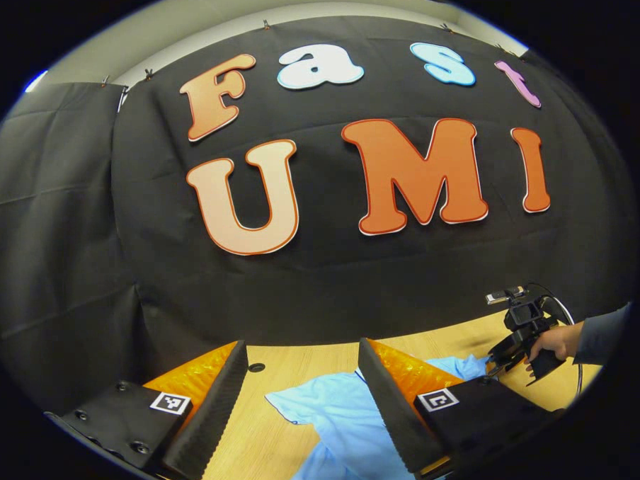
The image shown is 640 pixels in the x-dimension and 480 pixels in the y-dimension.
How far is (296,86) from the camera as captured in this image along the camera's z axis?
498 mm

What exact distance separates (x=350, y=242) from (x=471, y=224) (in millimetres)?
333

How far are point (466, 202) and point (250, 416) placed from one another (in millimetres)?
782

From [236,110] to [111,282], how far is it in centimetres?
75.4

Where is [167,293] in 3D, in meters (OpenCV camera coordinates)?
(-0.526, 0.206, 0.635)

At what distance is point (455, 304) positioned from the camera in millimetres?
587

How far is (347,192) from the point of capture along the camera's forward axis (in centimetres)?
54.2

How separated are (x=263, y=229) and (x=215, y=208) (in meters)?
0.169

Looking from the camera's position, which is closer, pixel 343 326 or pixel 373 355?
pixel 373 355

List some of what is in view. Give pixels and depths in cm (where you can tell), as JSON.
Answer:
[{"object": "shirt", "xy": [338, 422]}, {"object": "black cloth wall", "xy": [344, 287], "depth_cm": 61.8}]

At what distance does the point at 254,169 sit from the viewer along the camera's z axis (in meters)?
0.567

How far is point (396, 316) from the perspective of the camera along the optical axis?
2.064 feet

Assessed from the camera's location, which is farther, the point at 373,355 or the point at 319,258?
the point at 319,258

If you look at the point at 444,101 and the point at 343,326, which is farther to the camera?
the point at 343,326

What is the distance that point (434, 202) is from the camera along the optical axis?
0.503m

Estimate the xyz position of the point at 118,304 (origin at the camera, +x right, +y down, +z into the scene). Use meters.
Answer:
(-0.670, 0.239, 0.503)

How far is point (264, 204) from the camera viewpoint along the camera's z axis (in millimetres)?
581

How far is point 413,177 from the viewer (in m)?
0.501
